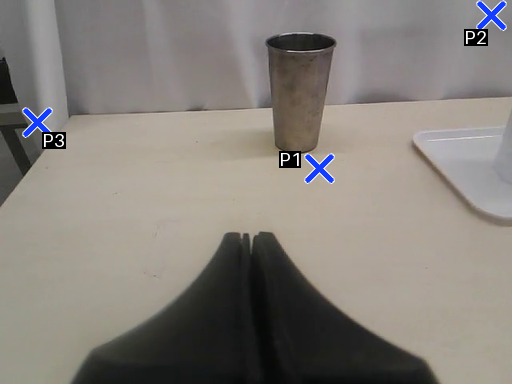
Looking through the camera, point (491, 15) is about 63.5 cm away.
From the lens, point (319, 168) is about 50.8 cm away.
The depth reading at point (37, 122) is 60.3 cm.
